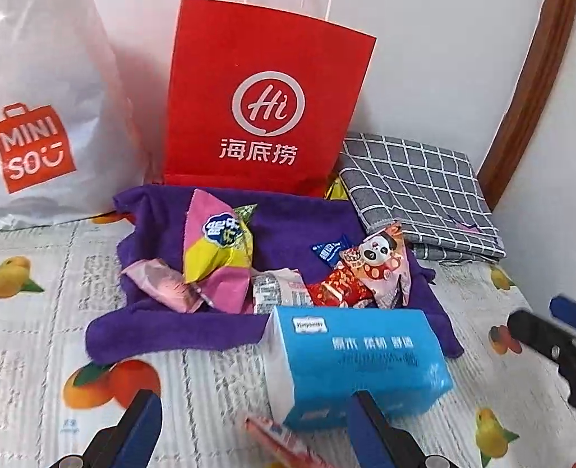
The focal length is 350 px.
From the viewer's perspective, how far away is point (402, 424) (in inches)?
10.60

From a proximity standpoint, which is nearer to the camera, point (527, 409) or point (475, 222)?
point (527, 409)

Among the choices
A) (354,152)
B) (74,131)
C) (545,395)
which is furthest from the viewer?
(354,152)

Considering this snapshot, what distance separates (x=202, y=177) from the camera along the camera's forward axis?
1.399 feet

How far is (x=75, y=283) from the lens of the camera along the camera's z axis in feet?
0.971

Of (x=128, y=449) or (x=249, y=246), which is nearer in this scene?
(x=128, y=449)

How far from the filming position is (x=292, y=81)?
0.374 m

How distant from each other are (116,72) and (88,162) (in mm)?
111

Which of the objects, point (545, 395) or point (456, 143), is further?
point (456, 143)

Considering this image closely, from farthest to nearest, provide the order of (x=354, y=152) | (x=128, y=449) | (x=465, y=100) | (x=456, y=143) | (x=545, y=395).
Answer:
(x=456, y=143) → (x=465, y=100) → (x=354, y=152) → (x=545, y=395) → (x=128, y=449)

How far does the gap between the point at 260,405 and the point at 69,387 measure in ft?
0.523

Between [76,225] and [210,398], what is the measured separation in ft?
0.897

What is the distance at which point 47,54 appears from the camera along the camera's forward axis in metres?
0.228

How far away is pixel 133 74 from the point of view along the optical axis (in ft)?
1.383

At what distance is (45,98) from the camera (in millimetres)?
258

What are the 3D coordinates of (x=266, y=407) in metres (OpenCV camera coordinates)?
(-0.016, 0.139, 0.253)

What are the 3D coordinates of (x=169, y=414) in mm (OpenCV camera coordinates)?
(-90, 135, 225)

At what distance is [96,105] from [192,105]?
108 mm

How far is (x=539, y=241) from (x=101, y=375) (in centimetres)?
82.0

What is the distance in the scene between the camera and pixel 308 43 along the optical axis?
0.350 metres

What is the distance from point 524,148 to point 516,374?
53.6cm

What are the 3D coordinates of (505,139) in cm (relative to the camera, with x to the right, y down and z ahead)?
(49.5, -24.3, 65.8)

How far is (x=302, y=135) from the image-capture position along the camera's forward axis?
0.423 metres
